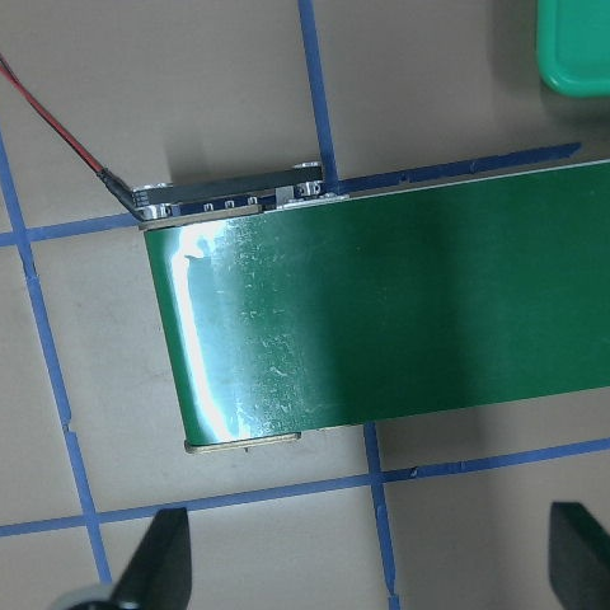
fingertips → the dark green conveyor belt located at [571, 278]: 280 mm
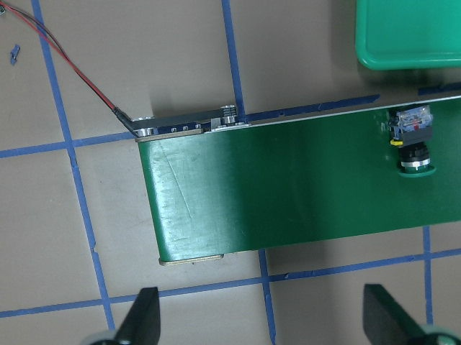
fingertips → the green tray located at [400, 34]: 415 mm
